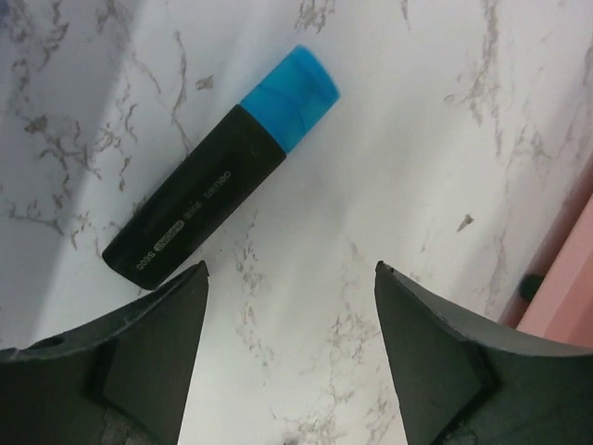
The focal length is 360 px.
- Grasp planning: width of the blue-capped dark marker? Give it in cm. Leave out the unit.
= 2.5
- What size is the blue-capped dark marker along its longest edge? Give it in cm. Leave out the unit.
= 10.5
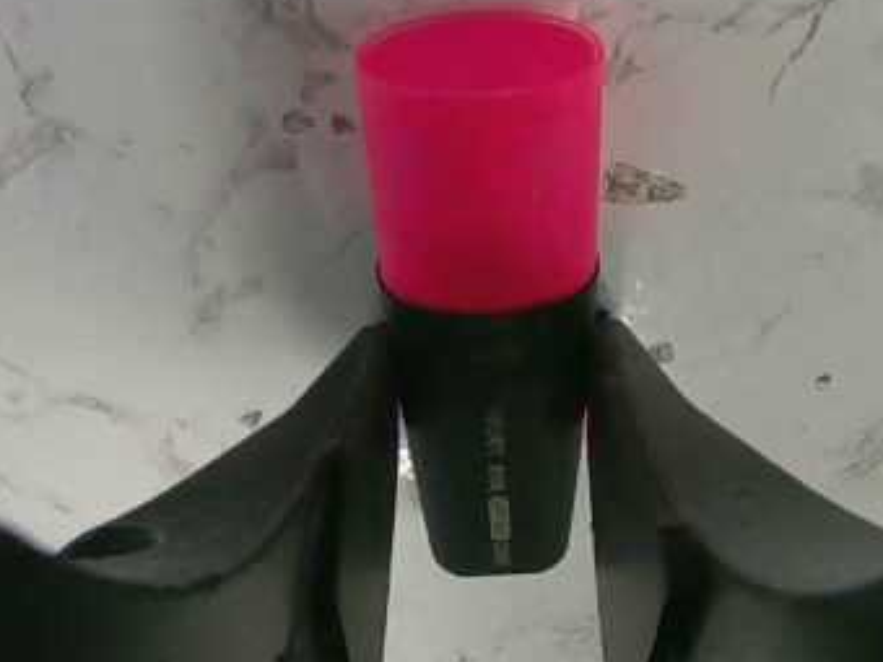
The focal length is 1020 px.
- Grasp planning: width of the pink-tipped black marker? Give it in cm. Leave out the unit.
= 2.5
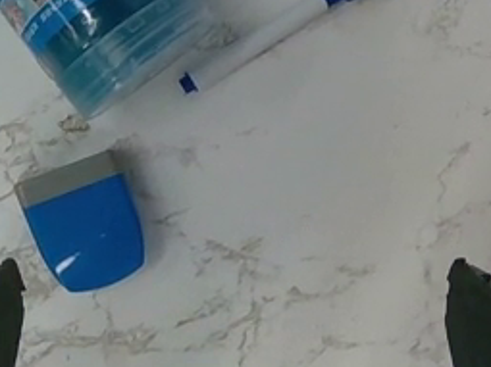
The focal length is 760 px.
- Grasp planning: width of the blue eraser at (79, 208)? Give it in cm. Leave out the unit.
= 4.2
